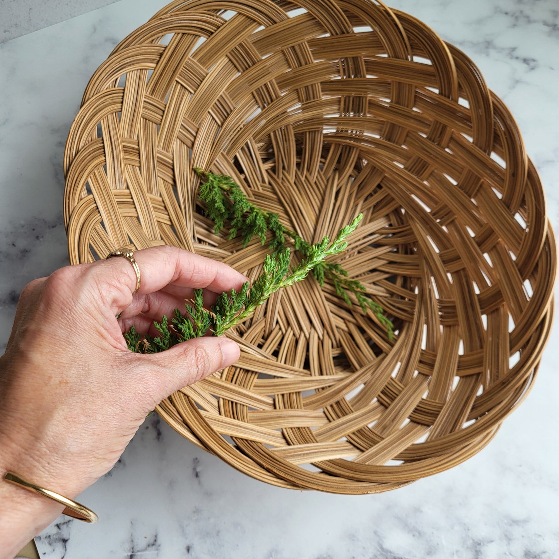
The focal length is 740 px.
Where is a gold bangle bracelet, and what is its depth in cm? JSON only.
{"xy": [57, 497], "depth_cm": 36.4}
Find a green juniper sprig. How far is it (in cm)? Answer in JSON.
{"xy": [235, 299], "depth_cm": 40.1}
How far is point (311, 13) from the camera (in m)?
0.53
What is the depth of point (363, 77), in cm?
56.1
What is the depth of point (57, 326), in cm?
36.6
